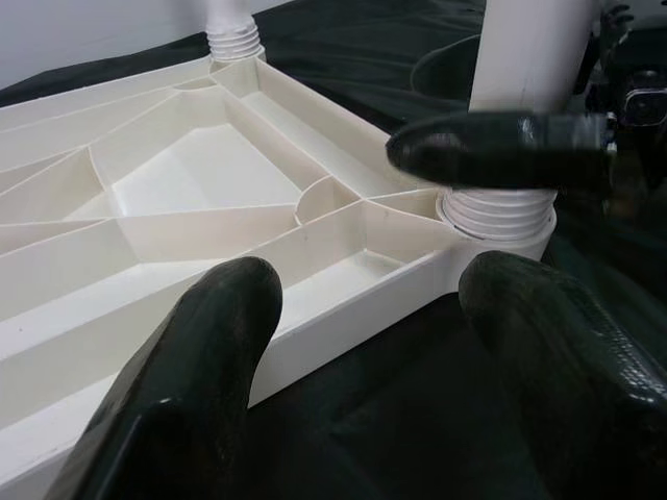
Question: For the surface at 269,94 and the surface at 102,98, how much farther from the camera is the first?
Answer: roughly 5.6 centimetres

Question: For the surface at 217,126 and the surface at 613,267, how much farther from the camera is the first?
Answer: roughly 15.7 centimetres

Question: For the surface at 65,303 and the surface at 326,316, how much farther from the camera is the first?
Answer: roughly 5.4 centimetres

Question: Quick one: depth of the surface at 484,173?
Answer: roughly 14.3 centimetres

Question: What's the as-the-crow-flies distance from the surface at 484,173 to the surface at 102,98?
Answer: roughly 31.0 centimetres

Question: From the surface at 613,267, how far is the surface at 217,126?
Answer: roughly 30.0 centimetres

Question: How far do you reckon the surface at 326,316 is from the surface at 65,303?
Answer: roughly 14.1 centimetres

